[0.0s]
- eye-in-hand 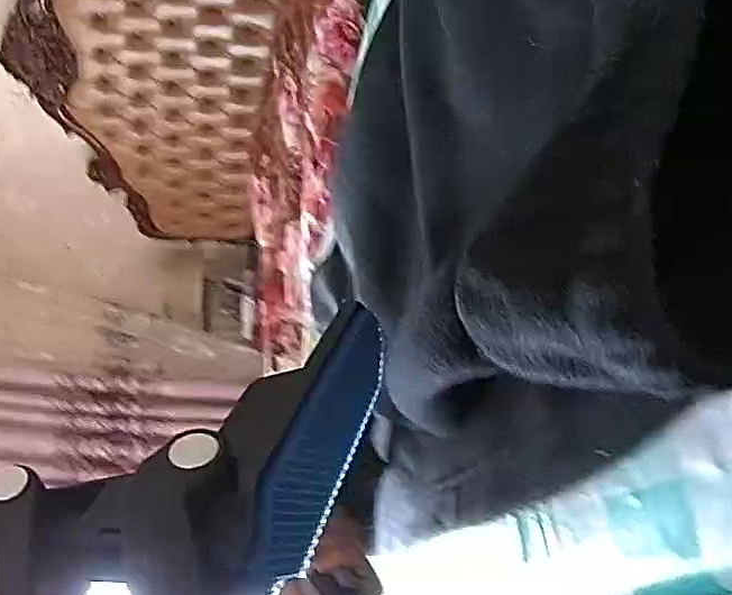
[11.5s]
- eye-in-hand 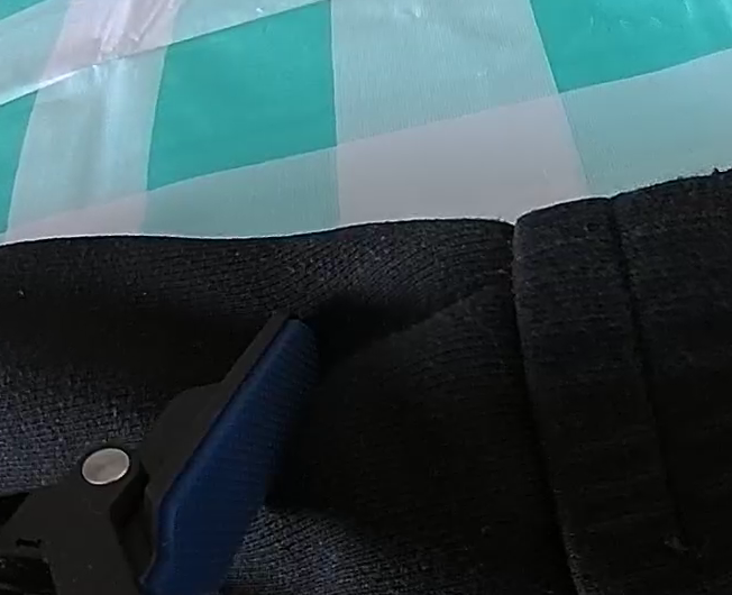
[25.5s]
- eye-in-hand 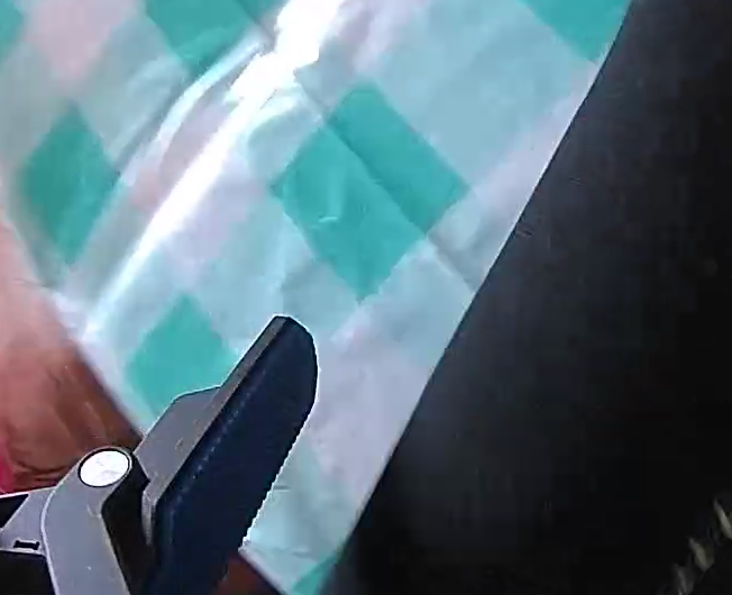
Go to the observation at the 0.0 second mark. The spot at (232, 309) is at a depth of eleven feet.
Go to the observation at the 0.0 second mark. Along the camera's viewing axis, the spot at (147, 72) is seven feet out.
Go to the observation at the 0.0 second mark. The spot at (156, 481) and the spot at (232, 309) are eleven feet apart.
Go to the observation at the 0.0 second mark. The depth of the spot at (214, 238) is ten feet.
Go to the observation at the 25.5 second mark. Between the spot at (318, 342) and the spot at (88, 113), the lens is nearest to the spot at (318, 342).
